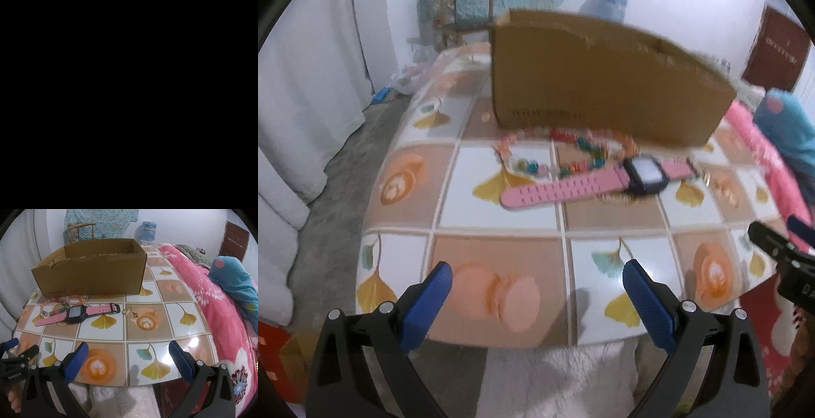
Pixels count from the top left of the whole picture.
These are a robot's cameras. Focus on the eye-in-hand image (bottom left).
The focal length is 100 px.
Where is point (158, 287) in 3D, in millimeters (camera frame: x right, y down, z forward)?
(93, -86, 289)

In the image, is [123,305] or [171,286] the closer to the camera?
[123,305]

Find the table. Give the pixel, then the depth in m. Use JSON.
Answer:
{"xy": [161, 321], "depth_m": 0.220}

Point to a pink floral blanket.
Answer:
(217,308)

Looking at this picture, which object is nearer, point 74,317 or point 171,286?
point 74,317

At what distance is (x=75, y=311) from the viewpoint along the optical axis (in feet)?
0.673

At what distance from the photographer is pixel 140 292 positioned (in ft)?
0.908

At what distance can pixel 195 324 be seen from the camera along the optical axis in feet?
0.684

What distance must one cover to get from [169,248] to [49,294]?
74.3cm

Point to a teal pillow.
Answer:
(233, 279)

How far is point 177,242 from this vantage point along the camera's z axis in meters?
1.480

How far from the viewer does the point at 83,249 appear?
1.112ft

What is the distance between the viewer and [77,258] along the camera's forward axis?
167 millimetres

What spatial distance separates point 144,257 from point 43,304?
0.312m

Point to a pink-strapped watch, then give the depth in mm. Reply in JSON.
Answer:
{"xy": [76, 314], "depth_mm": 200}

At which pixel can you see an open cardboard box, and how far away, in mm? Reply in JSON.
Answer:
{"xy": [96, 271], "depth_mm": 203}

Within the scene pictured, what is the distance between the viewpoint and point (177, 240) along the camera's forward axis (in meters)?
1.444

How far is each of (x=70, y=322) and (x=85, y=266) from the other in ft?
0.431

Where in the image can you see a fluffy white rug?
(120, 402)

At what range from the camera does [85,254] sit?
35.9cm

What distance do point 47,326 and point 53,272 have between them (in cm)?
13.7

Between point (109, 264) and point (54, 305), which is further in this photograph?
point (54, 305)

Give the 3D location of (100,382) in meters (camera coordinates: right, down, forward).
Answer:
(-0.046, 0.114, 0.138)
